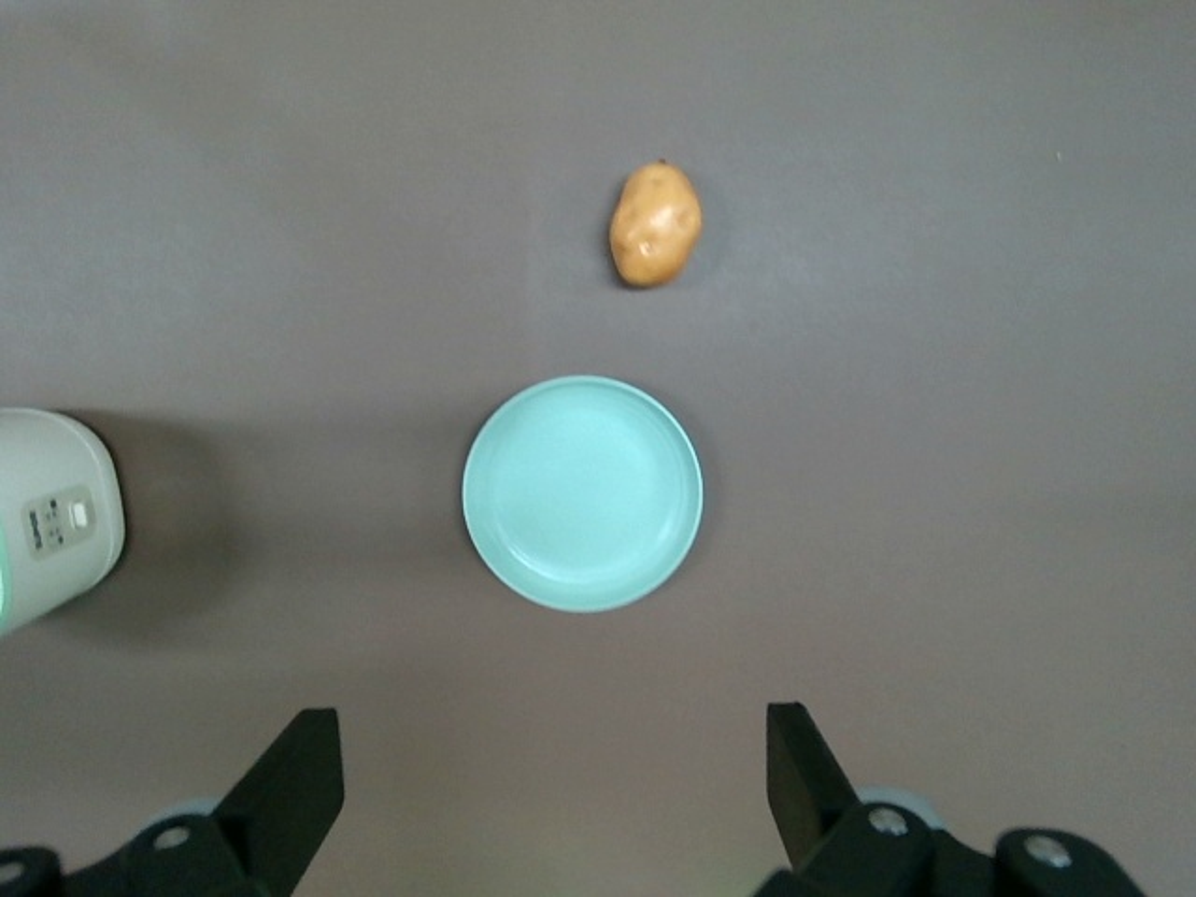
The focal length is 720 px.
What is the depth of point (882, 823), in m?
0.094
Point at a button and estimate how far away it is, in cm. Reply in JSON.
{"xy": [79, 509], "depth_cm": 54.8}
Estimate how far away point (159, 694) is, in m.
0.645
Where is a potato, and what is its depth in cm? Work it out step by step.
Position in the image: (654, 223)
Edge pixels: (632, 285), (678, 168)
Size in the image = √((678 − 632)² + (285 − 168)²) = 126 px
Actual size ≈ 9.1 cm
Depth = focal length × actual size ÷ size in the image = 720 × 9.1 ÷ 126 = 52.0 cm
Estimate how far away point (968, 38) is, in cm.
56.2
